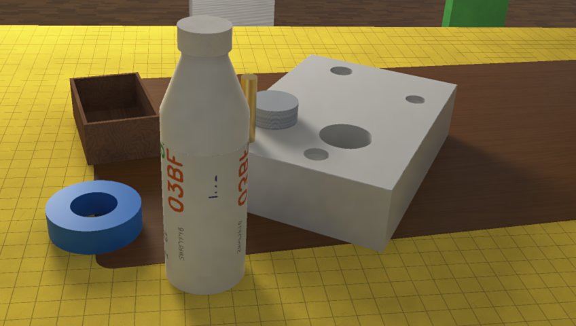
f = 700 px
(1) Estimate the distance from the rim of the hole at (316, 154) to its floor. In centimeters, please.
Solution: 0.5 cm
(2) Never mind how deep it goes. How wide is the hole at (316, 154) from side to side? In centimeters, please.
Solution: 1.8 cm
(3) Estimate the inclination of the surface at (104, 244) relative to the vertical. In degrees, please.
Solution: 0 degrees
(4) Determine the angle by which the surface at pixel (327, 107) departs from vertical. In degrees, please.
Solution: 90 degrees
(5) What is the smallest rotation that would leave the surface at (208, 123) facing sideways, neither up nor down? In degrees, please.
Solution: 21 degrees
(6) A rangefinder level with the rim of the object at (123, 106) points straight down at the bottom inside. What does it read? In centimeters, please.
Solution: 3.4 cm
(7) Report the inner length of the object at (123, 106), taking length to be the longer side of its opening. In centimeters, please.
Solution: 9.0 cm
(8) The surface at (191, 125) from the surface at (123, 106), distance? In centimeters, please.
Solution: 29.4 cm
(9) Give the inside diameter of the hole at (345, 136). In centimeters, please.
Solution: 4.1 cm
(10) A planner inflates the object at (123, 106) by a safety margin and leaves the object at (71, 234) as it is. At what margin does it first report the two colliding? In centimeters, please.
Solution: 5.7 cm
